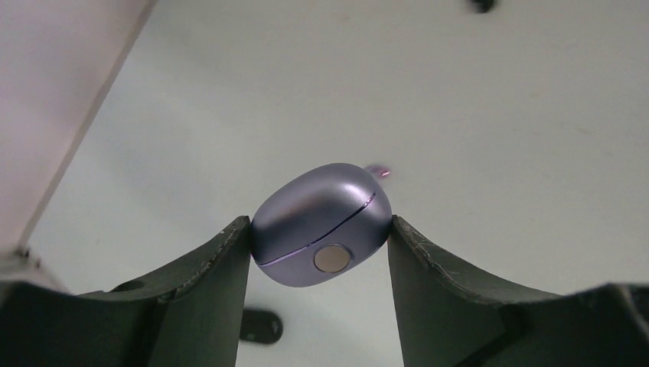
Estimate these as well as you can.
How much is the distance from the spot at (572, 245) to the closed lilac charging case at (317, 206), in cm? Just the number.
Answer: 30
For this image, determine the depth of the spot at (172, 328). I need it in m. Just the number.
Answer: 0.07
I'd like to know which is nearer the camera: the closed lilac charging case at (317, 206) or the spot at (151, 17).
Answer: closed lilac charging case at (317, 206)
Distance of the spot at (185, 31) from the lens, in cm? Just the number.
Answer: 43
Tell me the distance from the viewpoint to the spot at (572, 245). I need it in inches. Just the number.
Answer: 12
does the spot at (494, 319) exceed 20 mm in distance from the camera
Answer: yes
